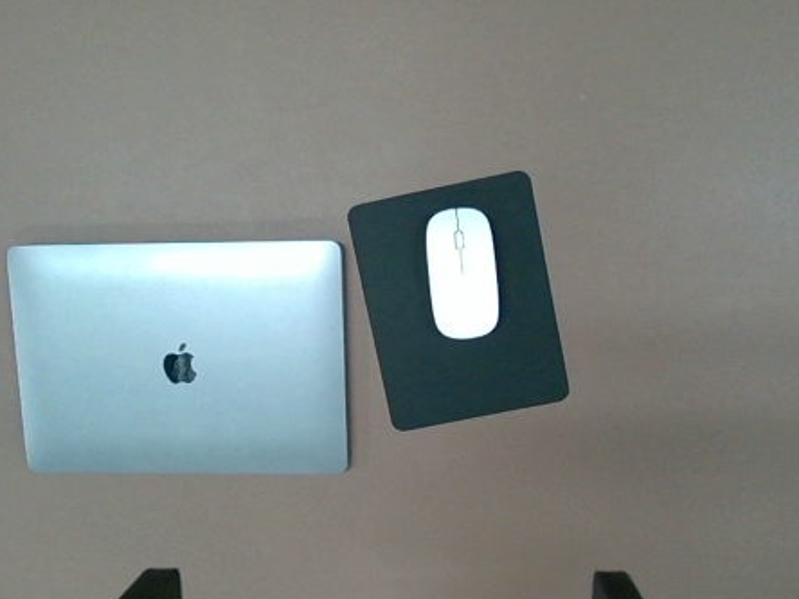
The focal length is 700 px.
**Which of the laptop or the white mouse could be photographed in full against the smaller backdrop? Return JSON.**
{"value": "the white mouse"}

**If the laptop tows the white mouse behind it, which way is the pair heading in the image, left or right? Return JSON.**
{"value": "left"}

**Suppose the white mouse and the laptop swapped positions. From the camera's view, which side of the white mouse would the laptop sit on, left or right? Return JSON.**
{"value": "right"}

**If the photo were flipped upside down, which of the white mouse or the laptop would end up nearer the top edge? Return JSON.**
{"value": "the laptop"}

**Pushing a blind up over this picture from the bottom, which disappears first: the laptop or the white mouse? Return JSON.**
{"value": "the laptop"}

**If the laptop and the white mouse were moved into a crowded drawer, which would need the smaller clear patch, the laptop or the white mouse? Return JSON.**
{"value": "the white mouse"}

